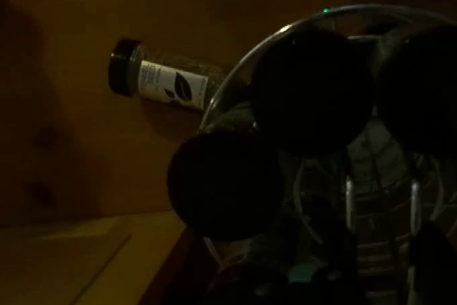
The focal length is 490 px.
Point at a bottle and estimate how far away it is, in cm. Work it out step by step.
Pixel: (172, 80)
Edges: (156, 101), (171, 55)
Span in the image = √((171 - 156)² + (101 - 55)²) = 48 px
Physical span ≈ 3.6 cm
Distance = focal length · physical span / span in the image = 490 · 3.6 / 48 = 36.8 cm
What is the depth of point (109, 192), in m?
0.456
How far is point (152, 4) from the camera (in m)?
0.396
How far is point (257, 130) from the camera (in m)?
0.191
